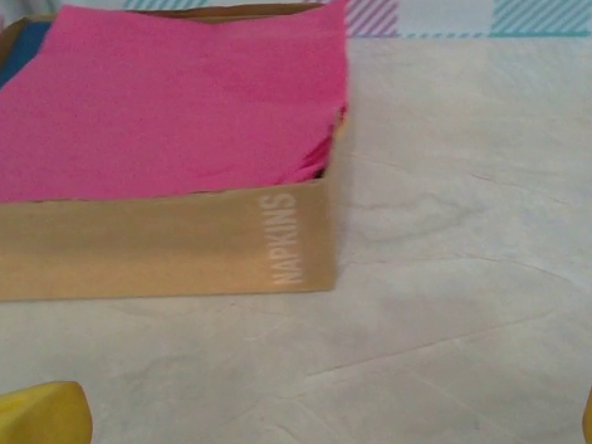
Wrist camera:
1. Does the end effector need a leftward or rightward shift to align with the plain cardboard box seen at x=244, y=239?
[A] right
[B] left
B
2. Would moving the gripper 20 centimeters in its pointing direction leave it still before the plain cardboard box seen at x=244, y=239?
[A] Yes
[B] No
B
